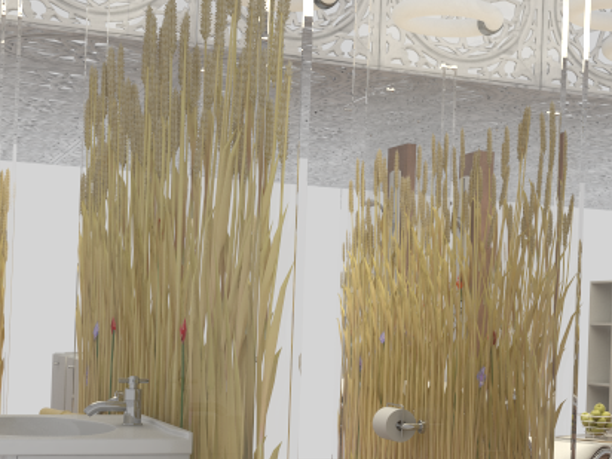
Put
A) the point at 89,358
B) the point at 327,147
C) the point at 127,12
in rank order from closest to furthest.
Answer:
the point at 127,12, the point at 89,358, the point at 327,147

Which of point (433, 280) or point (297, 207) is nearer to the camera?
point (297, 207)

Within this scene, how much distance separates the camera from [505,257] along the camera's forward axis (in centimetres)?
401

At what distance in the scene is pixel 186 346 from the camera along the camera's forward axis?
8.01ft

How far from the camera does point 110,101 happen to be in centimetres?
337

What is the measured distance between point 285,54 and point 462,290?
88.2 inches

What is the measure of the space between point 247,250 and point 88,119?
173 cm

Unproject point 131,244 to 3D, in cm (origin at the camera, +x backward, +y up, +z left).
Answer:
(-301, -4, 38)

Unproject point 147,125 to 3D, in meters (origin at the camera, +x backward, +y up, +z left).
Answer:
(-2.90, 0.22, 0.33)

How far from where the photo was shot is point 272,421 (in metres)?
2.14

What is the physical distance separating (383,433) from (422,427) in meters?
0.15

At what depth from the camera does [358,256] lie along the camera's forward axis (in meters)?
5.28

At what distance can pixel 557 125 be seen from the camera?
12.3 feet

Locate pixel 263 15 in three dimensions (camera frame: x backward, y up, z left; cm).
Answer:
(-209, 33, 6)

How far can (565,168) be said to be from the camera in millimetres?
3773

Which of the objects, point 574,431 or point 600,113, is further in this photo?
point 600,113

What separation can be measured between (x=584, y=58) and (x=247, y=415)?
2.10 m

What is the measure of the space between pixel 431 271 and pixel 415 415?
1.70 ft

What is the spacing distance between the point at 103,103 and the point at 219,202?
1294mm

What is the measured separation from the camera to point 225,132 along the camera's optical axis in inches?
88.6

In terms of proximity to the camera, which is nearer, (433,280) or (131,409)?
(131,409)

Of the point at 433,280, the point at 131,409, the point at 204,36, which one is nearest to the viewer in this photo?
the point at 204,36

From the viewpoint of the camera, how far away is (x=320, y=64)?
8963 mm
